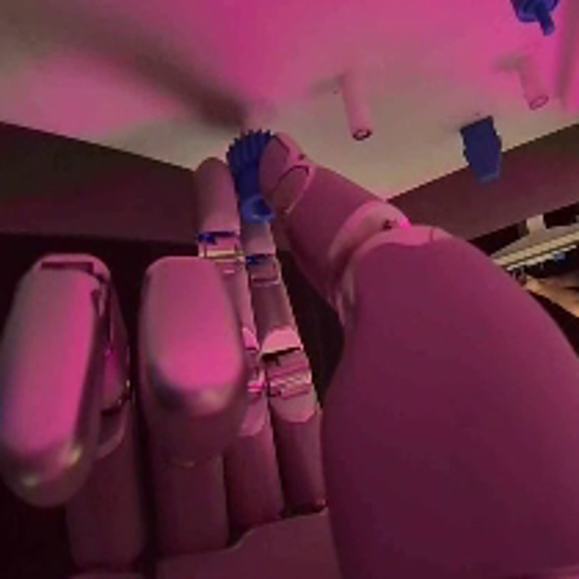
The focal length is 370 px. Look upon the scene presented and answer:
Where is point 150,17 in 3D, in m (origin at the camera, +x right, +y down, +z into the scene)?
(-0.036, -0.053, 0.081)

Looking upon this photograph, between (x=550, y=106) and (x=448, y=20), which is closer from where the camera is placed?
(x=448, y=20)

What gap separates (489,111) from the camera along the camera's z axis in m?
0.160

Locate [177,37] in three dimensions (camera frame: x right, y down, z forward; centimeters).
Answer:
(-3.1, -5.3, 8.9)

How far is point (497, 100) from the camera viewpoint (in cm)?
15.0

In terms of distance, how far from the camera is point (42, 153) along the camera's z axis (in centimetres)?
12.4

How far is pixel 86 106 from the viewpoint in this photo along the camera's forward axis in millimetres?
102

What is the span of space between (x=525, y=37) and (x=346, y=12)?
7.3cm

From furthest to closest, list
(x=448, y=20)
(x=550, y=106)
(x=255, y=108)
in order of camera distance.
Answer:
(x=550, y=106)
(x=255, y=108)
(x=448, y=20)

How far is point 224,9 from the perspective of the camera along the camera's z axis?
0.085m

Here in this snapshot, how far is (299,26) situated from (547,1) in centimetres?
6.9

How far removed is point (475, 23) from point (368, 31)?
0.038 metres

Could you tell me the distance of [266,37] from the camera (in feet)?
0.320

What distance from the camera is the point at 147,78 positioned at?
3.97 inches

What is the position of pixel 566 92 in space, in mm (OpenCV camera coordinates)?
(129, -77, 134)

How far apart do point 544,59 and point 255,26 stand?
120mm

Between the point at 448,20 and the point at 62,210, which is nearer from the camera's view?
the point at 448,20

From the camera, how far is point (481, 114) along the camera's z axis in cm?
16.2

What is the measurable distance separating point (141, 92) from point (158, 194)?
0.083 meters

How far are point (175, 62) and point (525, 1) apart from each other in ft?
0.318

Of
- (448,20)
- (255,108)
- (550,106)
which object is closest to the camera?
(448,20)

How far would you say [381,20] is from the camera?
0.098m
